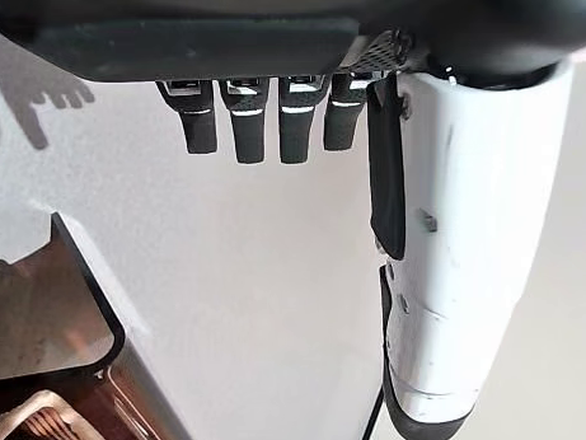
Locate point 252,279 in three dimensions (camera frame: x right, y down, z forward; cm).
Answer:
(-9.6, 13.5, 92.9)

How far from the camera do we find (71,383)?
325mm

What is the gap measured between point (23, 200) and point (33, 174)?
3.8 centimetres

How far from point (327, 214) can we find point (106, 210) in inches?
22.62

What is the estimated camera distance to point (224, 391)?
974 millimetres

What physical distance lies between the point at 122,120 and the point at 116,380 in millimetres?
412

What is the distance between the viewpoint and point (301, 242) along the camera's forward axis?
3.329 feet

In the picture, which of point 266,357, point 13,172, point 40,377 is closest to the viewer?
point 40,377

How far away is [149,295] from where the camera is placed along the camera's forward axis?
2.437ft

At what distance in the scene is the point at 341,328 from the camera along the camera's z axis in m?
1.27

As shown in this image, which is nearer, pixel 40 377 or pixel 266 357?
pixel 40 377

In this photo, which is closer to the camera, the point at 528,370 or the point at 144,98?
the point at 144,98

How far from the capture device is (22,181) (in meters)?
0.53

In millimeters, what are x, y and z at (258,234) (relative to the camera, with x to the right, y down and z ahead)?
(-79, 32, 899)

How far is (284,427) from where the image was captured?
1.22 m

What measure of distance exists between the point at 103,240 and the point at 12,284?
138 mm

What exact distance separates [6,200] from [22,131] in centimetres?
9.7

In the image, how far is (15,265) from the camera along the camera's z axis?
1.834ft

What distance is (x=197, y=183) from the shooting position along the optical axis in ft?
2.43

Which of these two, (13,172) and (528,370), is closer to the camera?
(13,172)

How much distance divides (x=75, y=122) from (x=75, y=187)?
9.8 centimetres

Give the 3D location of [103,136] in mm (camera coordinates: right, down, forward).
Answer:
(-290, -127, 590)

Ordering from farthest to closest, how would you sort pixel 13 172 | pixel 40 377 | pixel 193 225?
pixel 193 225 → pixel 13 172 → pixel 40 377
